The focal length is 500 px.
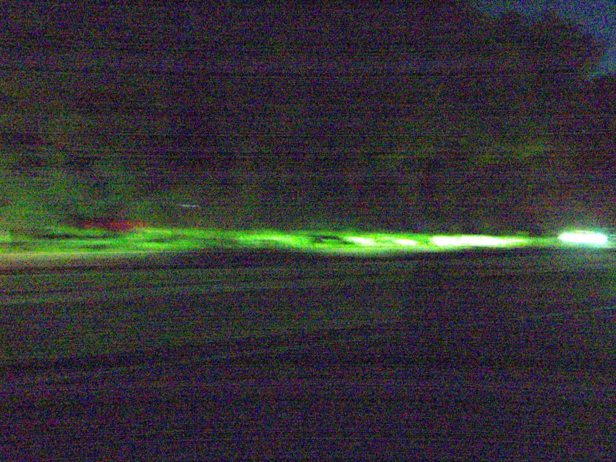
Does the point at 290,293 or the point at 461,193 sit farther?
the point at 461,193

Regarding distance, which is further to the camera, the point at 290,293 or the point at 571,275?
the point at 571,275

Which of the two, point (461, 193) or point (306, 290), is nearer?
point (306, 290)

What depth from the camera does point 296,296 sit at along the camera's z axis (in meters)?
6.96

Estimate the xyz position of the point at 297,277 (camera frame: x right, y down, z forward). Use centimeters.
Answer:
(-13, 59, 673)

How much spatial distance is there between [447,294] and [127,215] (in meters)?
20.5

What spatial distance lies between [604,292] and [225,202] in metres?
21.1

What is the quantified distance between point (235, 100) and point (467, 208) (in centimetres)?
1938

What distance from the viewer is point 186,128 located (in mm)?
38556

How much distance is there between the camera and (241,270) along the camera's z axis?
629 cm

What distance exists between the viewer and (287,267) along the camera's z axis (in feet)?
21.7

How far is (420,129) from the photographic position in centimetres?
2682

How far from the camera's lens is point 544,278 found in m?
8.80

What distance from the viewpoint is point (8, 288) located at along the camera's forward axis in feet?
17.1

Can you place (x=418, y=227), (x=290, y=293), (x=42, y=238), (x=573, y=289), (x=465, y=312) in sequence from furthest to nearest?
(x=418, y=227), (x=42, y=238), (x=573, y=289), (x=465, y=312), (x=290, y=293)

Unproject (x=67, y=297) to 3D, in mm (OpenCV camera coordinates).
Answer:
(-2546, 671, 5432)

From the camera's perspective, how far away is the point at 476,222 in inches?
1327

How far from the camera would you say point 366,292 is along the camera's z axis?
298 inches

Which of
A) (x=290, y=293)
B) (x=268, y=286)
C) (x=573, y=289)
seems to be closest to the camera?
(x=268, y=286)

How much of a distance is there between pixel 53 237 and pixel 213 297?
53.7 feet

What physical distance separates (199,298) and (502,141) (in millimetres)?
24074

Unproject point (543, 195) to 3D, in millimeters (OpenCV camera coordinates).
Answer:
(18219, -2635, 37910)

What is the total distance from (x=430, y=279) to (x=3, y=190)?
69.5ft
